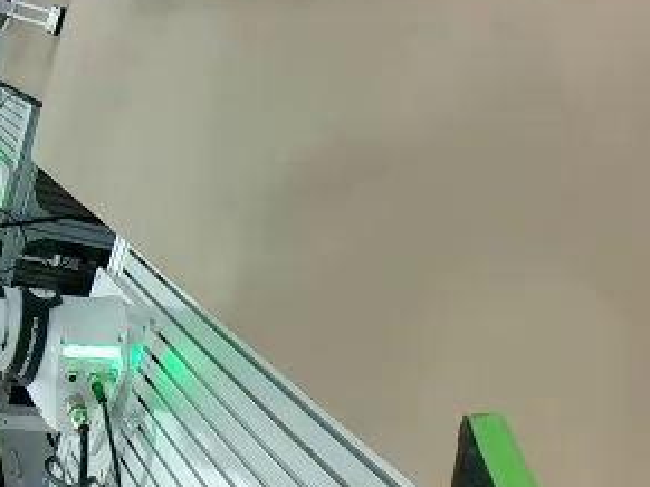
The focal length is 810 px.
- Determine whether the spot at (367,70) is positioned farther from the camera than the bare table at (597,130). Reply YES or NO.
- YES
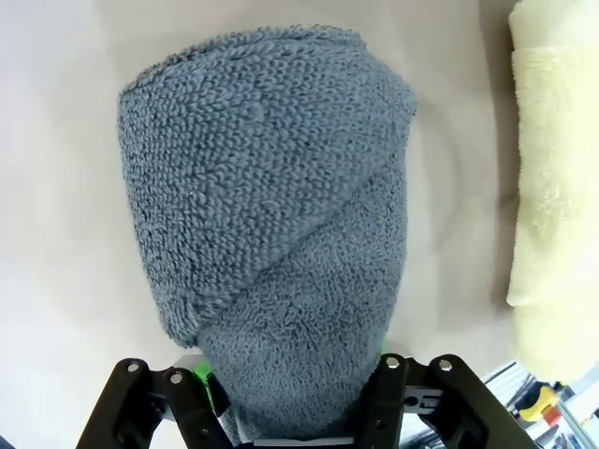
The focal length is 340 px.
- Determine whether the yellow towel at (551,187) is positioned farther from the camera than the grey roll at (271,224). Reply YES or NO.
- YES
